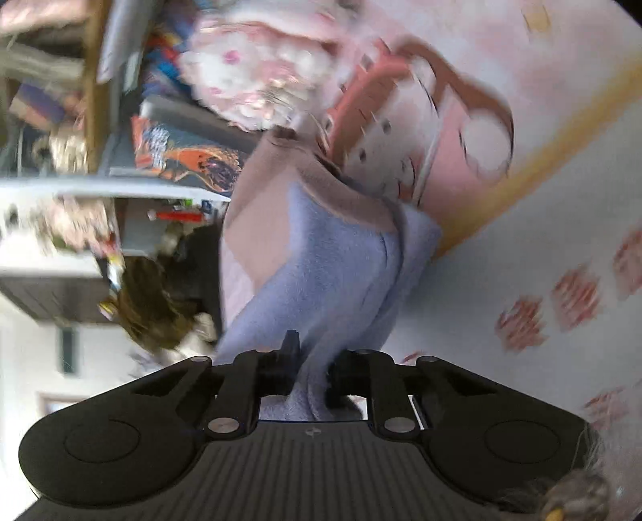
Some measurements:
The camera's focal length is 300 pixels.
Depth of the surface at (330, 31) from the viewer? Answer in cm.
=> 24.6 centimeters.
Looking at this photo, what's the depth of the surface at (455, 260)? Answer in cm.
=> 17.2 centimeters.
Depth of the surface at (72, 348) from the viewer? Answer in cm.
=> 204.6 centimeters.
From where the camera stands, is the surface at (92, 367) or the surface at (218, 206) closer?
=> The surface at (218, 206).
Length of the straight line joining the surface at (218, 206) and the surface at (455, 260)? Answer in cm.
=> 65.9 centimeters.
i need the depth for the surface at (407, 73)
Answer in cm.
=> 19.8 centimeters.
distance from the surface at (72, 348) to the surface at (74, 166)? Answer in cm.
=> 256.8 centimeters.
